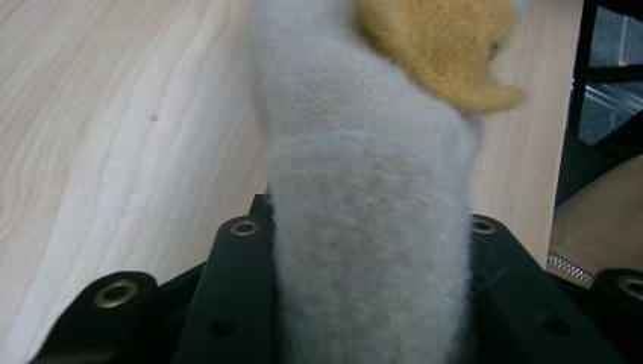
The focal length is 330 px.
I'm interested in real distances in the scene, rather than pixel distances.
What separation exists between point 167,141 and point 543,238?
0.731ft

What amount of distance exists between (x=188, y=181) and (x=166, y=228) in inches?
1.02

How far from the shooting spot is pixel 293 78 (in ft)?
0.261

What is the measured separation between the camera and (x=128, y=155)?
0.170 m

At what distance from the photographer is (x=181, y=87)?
0.185 metres

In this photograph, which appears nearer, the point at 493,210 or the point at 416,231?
the point at 416,231

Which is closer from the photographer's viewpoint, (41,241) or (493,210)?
(41,241)

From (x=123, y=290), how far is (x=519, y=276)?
0.253 ft

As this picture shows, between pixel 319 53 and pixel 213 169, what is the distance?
4.43 inches

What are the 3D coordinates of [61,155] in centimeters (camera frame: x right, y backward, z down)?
(-13.1, -16.4, -1.4)

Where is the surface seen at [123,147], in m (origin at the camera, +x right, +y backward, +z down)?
(-0.103, -0.170, -0.018)

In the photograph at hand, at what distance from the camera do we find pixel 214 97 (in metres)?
0.186

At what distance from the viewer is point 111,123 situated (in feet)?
0.568

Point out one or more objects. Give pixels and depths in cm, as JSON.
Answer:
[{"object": "white fur", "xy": [370, 228], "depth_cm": 6.5}]

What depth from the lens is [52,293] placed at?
0.147 m

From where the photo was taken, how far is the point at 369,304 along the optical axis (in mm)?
62

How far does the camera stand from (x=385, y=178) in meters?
0.067

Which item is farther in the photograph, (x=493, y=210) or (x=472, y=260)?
(x=493, y=210)
